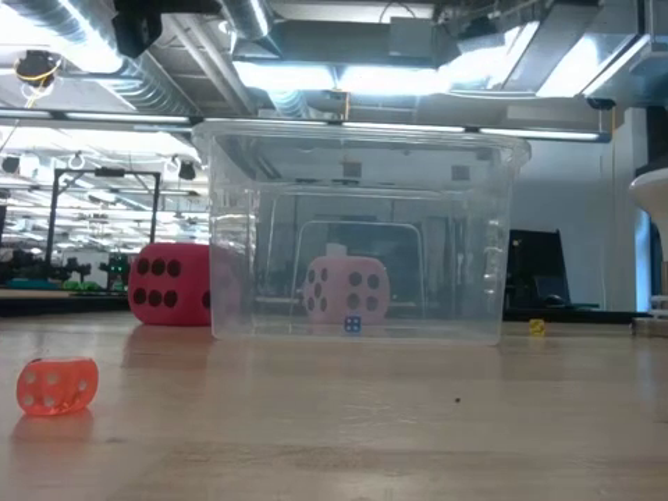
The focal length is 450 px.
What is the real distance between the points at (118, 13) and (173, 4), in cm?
6.9
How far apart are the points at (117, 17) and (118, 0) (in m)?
0.02
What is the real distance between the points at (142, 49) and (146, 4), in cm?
6.9
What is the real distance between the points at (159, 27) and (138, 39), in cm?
3.1
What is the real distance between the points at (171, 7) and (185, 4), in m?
0.01
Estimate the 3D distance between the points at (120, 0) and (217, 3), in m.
0.09
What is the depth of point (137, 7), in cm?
40.9
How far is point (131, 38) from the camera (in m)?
0.44
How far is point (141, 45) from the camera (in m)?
0.47
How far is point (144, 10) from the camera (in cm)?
41.2
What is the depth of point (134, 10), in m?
0.41
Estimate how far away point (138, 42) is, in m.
0.47
